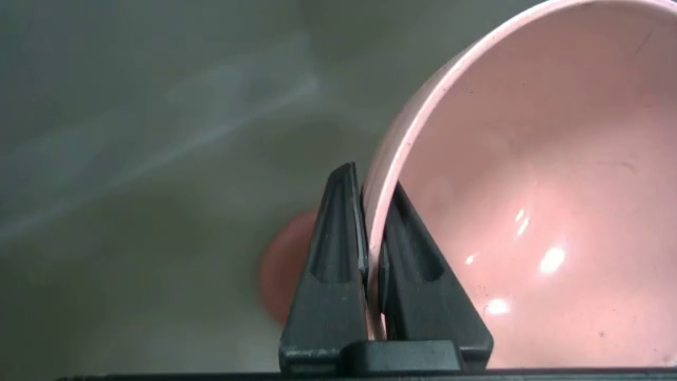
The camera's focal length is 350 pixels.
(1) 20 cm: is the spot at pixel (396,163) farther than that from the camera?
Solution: No.
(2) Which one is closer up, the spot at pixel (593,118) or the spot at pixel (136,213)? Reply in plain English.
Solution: Closer: the spot at pixel (593,118)
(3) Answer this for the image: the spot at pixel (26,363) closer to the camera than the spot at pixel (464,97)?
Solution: No.
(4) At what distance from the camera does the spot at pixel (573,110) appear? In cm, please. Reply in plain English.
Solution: Around 14.0 cm.
